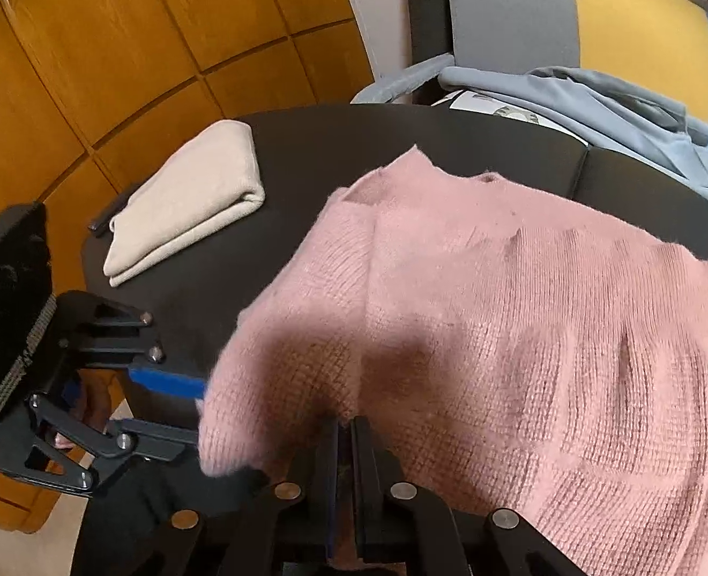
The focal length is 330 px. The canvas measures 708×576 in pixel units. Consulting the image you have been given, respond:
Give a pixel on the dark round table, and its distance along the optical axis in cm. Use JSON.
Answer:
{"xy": [342, 138], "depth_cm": 43.1}

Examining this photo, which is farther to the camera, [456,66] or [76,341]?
[456,66]

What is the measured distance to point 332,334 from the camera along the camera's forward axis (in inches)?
5.51

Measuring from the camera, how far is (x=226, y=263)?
0.300 meters

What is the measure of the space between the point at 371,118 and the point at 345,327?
0.423m

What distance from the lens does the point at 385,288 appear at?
17.0 cm

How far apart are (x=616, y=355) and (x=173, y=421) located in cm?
26.7

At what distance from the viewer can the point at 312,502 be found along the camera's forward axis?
0.069 metres

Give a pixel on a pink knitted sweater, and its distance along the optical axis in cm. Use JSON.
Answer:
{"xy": [529, 310], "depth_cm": 14.1}

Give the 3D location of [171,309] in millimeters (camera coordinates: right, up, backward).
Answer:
(-173, -15, -281)

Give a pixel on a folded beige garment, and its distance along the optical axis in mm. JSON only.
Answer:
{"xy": [184, 197], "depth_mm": 359}

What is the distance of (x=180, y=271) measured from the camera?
1.045 ft

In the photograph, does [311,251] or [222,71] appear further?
[222,71]

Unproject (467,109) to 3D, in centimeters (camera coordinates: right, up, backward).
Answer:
(24.4, 39.7, -61.7)

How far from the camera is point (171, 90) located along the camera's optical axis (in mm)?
699

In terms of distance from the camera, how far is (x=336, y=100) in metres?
1.209

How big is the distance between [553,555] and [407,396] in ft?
0.304

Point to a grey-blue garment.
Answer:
(610, 101)

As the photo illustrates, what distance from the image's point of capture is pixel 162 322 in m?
0.272

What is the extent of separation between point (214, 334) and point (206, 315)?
0.090 ft

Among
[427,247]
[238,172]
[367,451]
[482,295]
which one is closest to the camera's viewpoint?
[367,451]
